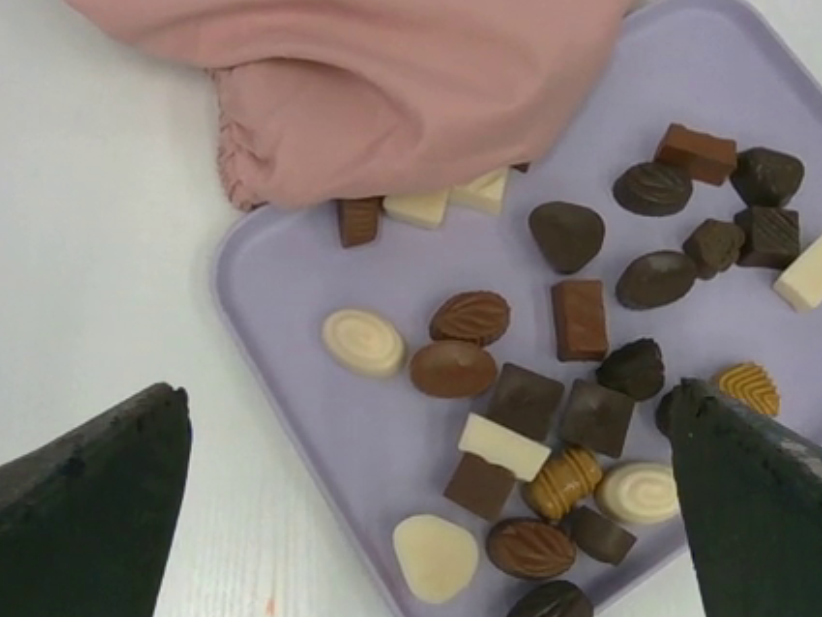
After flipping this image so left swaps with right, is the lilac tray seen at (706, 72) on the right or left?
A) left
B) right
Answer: A
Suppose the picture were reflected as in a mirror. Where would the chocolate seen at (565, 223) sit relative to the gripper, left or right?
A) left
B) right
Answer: A
